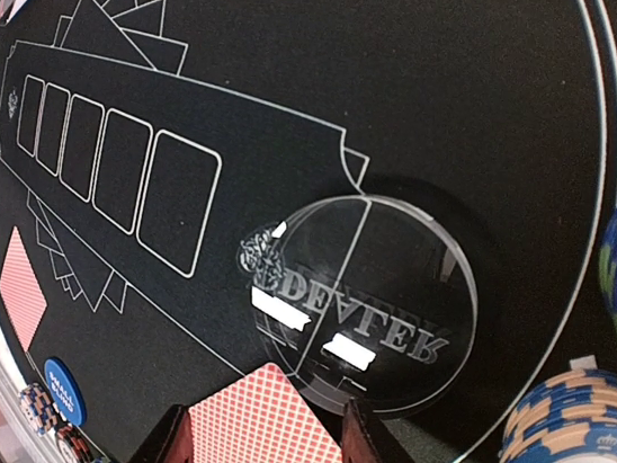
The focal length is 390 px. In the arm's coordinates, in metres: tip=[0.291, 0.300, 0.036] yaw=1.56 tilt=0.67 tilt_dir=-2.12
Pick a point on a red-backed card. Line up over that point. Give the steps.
Red-backed card: at (262, 447)
Going straight down, the gripper lands at: (307, 387)
Gap right in the image ≈ -0.019 m
Gap up in the image ≈ -0.033 m
Image right, in the arm's axes = (cos(yaw), sin(yaw)) = (cos(1.56), sin(1.56)) = (0.011, 1.000)
Image up, in the arm's axes = (-sin(yaw), cos(yaw)) = (-1.000, 0.011)
Move = gap right × image right + gap up × image up = -0.019 × (0.011, 1.000) + (-0.033) × (-1.000, 0.011) = (0.033, -0.019) m
New position = tip + move = (0.291, 0.300) + (0.033, -0.019) = (0.324, 0.281) m
Length of the move = √(0.033² + (-0.019)²) = 0.038 m
Lined up before moving (within 0.02 m)? 0.038 ≥ 0.02, so no
